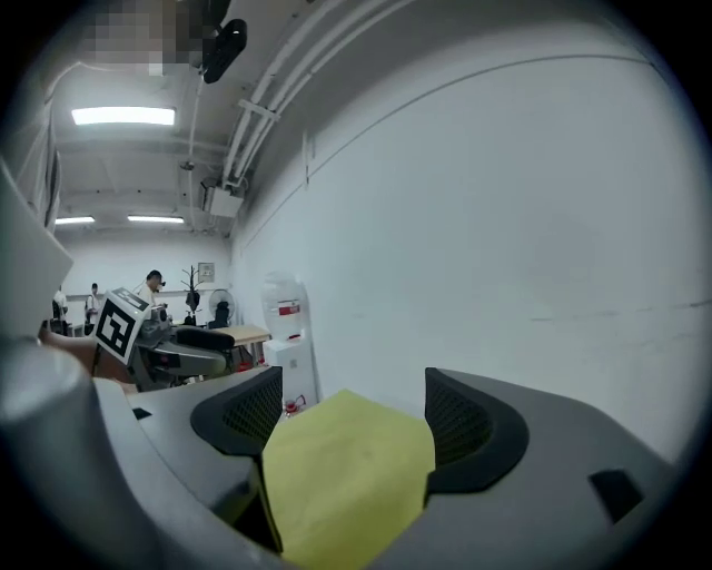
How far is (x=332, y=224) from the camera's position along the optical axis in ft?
3.29

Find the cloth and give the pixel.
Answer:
(345,478)

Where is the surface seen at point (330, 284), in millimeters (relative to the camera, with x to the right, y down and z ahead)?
(-153, -4, 1022)

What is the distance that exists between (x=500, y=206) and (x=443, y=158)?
0.30 meters

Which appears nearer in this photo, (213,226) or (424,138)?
(424,138)

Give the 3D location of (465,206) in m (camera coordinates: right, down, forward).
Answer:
(0.390, -0.280, 0.507)

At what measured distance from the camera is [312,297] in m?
1.17

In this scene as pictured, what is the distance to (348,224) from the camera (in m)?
0.91

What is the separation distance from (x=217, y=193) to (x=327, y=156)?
2142 mm

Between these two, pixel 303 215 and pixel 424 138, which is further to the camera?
pixel 303 215

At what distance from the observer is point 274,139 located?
5.702 feet

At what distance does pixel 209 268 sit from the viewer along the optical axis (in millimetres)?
3686

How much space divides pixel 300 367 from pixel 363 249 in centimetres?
92.9

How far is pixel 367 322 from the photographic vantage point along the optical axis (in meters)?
0.83

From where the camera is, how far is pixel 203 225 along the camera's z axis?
10.336 feet

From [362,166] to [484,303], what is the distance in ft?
2.93

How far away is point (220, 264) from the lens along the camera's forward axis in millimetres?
3909
